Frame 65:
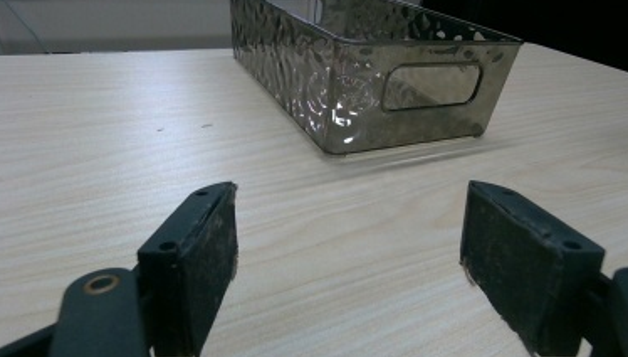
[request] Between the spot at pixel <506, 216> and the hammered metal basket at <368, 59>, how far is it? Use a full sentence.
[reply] A string stretched from the hammered metal basket at <368, 59> to the spot at pixel <506, 216> would measure 6.2 in.
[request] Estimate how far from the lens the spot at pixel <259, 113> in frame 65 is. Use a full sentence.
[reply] The photo places the spot at pixel <259, 113> in frame 65 at a depth of 12.1 in.
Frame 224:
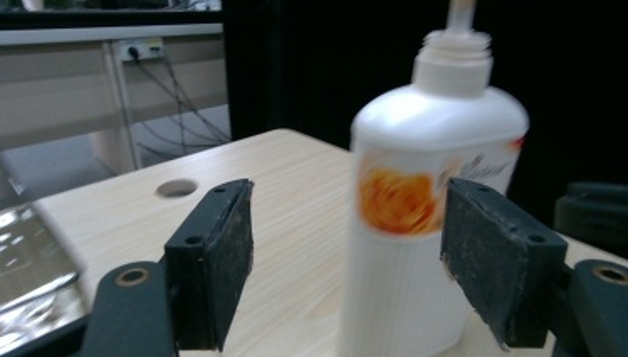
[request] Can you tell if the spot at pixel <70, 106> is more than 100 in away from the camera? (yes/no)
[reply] No
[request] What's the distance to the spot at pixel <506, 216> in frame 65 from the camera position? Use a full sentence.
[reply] The spot at pixel <506, 216> in frame 65 sits 3.1 in from the camera.
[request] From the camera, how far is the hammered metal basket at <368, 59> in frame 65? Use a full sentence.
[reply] The hammered metal basket at <368, 59> in frame 65 has a depth from the camera of 8.5 in.
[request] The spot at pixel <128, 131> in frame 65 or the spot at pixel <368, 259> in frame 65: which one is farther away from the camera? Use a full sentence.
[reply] For the spot at pixel <128, 131> in frame 65 versus the spot at pixel <368, 259> in frame 65, the deeper object is the spot at pixel <128, 131> in frame 65.
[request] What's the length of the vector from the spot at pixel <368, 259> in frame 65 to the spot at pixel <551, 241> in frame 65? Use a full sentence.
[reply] The straight-line distance between the spot at pixel <368, 259> in frame 65 and the spot at pixel <551, 241> in frame 65 is 4.6 in.
